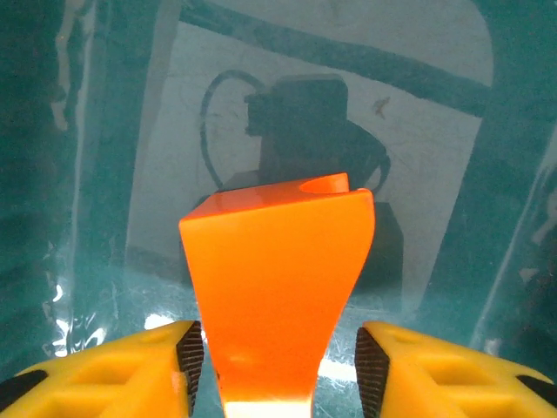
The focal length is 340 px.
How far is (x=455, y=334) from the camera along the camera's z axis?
0.105 metres

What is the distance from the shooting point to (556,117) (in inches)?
3.43

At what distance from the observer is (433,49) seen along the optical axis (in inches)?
3.38

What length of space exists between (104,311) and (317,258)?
0.268ft

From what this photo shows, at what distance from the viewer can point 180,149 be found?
9.7 cm

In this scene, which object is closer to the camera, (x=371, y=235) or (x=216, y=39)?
(x=371, y=235)

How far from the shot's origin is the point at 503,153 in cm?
9.1

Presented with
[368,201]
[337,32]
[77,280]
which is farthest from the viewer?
[77,280]

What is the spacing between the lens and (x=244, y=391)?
0.075 meters

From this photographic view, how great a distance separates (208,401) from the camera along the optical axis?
0.118m

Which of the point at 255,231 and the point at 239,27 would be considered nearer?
the point at 255,231

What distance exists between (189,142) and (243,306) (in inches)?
1.96

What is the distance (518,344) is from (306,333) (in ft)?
0.230

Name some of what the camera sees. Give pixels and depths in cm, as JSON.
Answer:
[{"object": "shiny translucent teal plastic bin", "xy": [51, 218], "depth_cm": 10.0}]

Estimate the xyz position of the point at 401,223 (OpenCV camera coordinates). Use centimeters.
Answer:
(3.7, 0.4, 9.8)

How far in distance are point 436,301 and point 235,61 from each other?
90 millimetres

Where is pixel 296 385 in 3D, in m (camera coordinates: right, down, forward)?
(0.005, 0.038, 0.074)

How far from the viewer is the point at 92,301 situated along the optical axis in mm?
111
